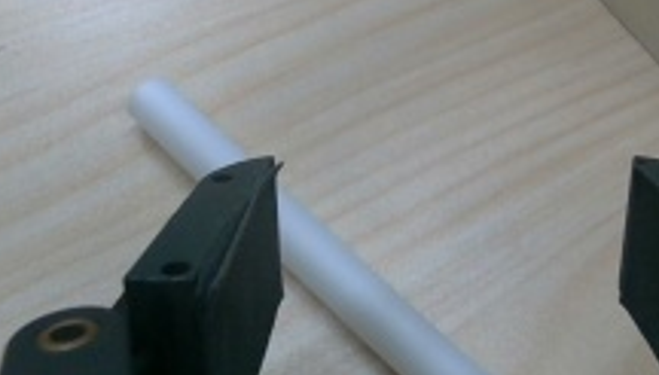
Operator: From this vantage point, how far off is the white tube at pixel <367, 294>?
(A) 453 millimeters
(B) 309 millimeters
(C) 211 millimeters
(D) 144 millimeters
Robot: (D)
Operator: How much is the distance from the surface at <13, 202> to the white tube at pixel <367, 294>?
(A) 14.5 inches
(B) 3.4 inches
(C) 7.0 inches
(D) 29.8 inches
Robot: (B)
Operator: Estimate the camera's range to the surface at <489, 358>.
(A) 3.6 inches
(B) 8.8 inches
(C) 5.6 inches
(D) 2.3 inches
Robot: (C)
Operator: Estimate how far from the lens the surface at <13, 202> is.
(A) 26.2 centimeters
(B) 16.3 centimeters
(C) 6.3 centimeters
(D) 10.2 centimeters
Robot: (B)
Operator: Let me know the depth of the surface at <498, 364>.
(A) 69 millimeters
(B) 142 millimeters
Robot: (B)
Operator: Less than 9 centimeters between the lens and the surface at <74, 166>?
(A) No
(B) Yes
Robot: (A)
